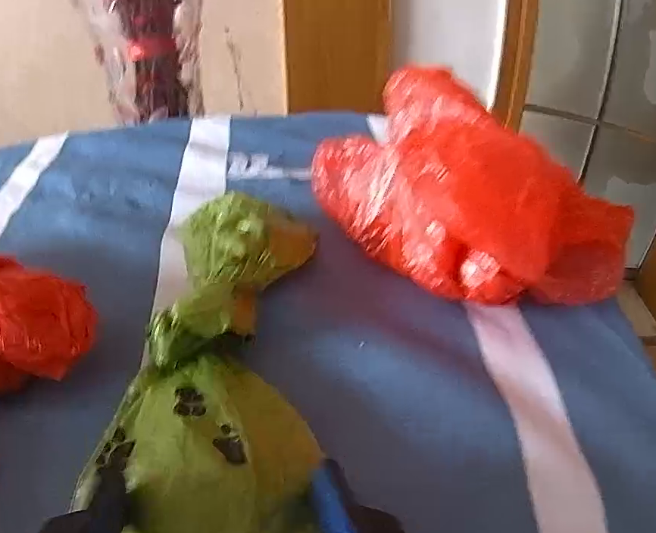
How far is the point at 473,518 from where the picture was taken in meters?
0.122

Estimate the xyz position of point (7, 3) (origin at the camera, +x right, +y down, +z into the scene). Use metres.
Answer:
(-0.453, -0.451, 0.523)

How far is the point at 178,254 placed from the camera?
207mm

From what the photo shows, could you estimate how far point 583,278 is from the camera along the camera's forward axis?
18.4 centimetres

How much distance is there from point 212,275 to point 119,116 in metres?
0.322

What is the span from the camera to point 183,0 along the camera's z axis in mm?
347

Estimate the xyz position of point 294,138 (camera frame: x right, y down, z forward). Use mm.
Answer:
(-20, -88, 315)

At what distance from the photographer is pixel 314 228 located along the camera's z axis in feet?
0.746

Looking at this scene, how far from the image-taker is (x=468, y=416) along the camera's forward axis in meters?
0.151

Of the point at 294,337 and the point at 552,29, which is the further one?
the point at 552,29

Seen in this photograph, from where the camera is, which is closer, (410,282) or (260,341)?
(260,341)

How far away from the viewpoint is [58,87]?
2.091 feet

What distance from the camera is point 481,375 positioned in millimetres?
166

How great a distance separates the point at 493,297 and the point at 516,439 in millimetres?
59

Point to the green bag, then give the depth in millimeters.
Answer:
[213, 469], 106 millimeters

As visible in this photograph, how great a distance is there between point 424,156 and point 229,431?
0.102m

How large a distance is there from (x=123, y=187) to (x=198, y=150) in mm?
60

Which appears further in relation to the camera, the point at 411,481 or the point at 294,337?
the point at 294,337
